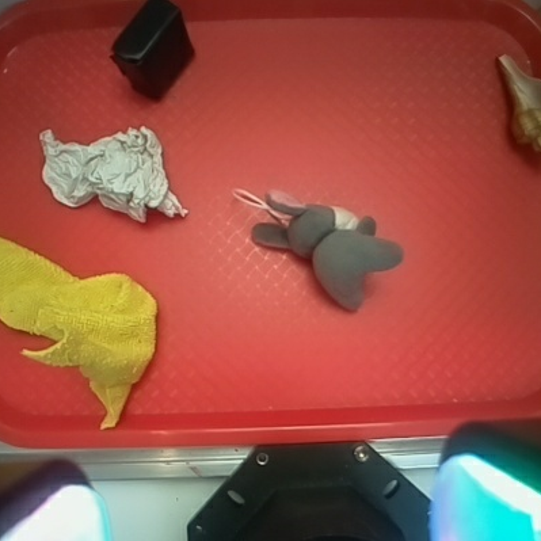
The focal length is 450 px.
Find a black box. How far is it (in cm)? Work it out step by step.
Position in the image: (152, 45)
Edges: (127, 25), (183, 70)
Apparent size = sqrt((183 - 127)^2 + (70 - 25)^2) = 72 px
Real size: about 4.4 cm
Depth = focal length * real size / apparent size = 450 * 4.4 / 72 = 27.5 cm
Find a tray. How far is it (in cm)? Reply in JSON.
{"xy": [463, 176], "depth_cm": 29.1}
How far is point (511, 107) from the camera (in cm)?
29.5
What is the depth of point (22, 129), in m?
0.284
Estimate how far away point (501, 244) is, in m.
0.289
